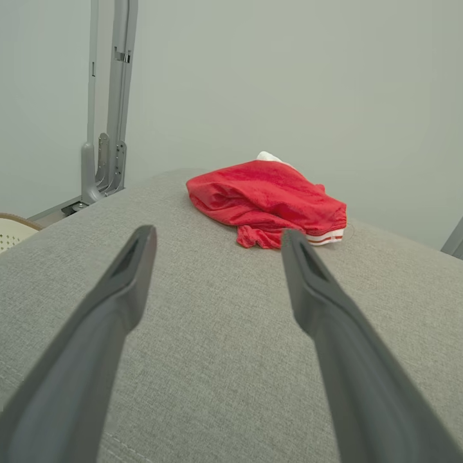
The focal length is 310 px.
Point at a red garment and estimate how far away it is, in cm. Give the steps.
Pixel: (267, 200)
Opposite edges: (211, 171), (327, 244)
Apparent size = sqrt((327 - 211)**2 + (244 - 171)**2) = 137 px
Actual size ~ 18.1 cm
Distance = focal length * actual size / apparent size = 310 * 18.1 / 137 = 41.0 cm
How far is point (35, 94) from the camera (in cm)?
68.0
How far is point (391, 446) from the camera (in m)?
0.05
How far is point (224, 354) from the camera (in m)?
0.25
